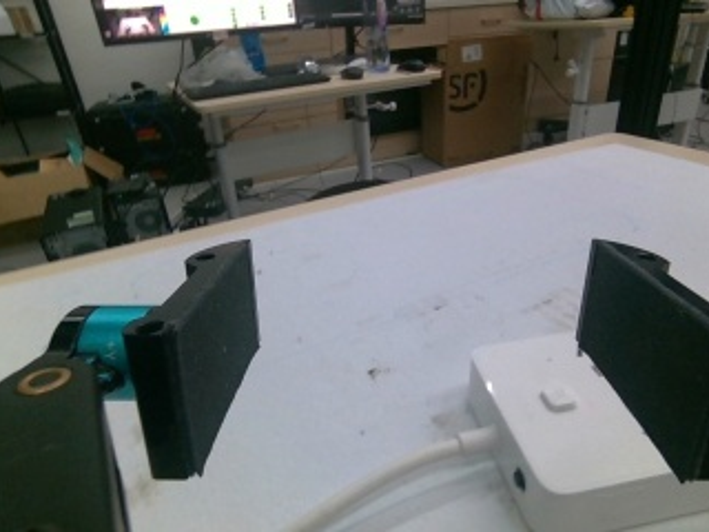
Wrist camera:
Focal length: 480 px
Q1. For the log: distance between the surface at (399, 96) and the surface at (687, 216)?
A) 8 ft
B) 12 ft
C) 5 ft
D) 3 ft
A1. A

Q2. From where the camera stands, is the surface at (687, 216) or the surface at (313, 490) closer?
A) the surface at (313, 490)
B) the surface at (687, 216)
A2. A

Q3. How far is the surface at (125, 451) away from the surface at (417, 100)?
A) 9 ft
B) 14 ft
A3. A

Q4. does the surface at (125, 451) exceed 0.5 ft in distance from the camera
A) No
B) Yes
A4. B

